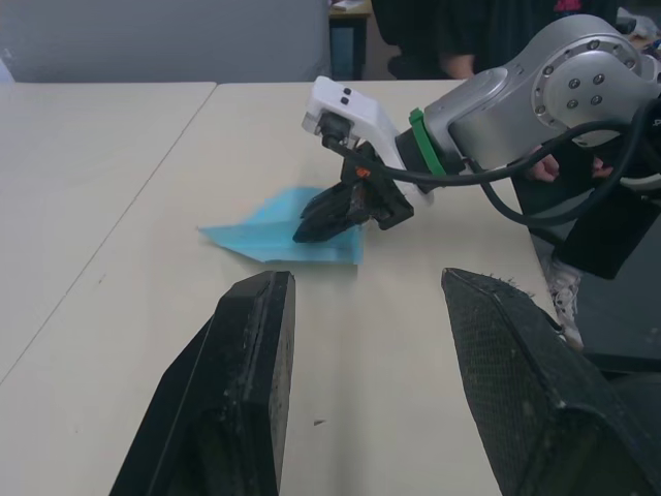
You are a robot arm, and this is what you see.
Query: Report the depth value at point [653, 115]. Answer in a sentence.
Result: That's 0.230 meters.
Query: Any idea how far point [4, 338] is from point [502, 113]? Answer in a sentence.
Result: It comes to 0.387 meters.
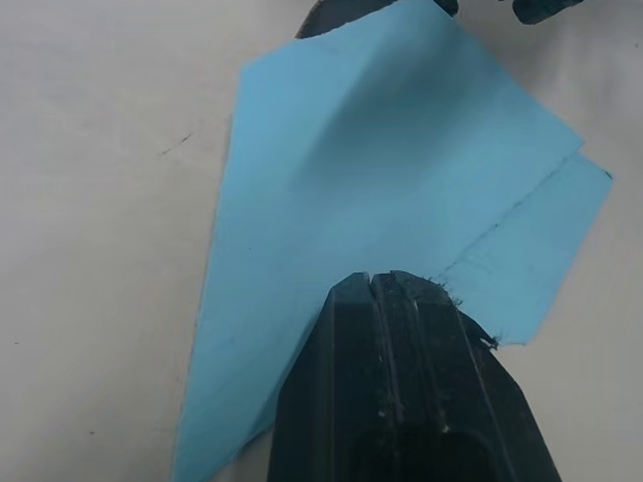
Query: Report the depth value at point [349, 152]. Answer in a sentence.
Result: That's 0.116 meters.
Query: Any idea how far point [286, 95] is from point [87, 411]? Answer in a sentence.
Result: It comes to 0.087 meters.
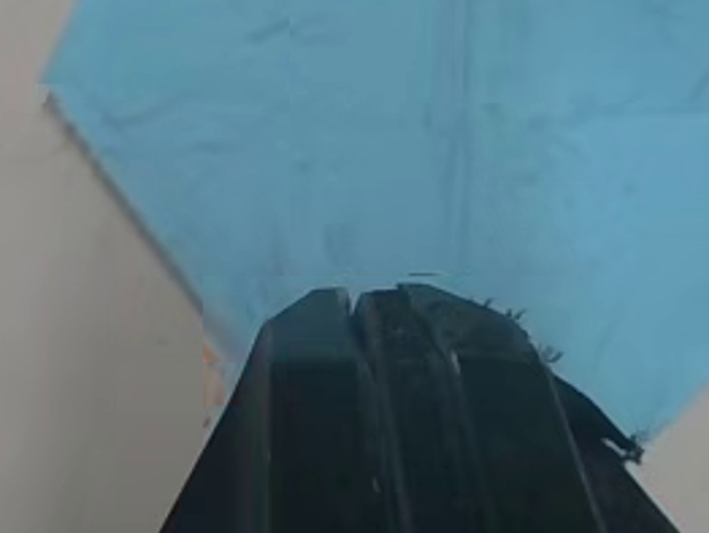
Query: Report the depth value at point [399, 507]. Answer in a sentence.
Result: That's 0.062 meters.
Query: Any idea how far point [196, 60] is from point [14, 280]? Answer in a sentence.
Result: It comes to 0.034 meters.
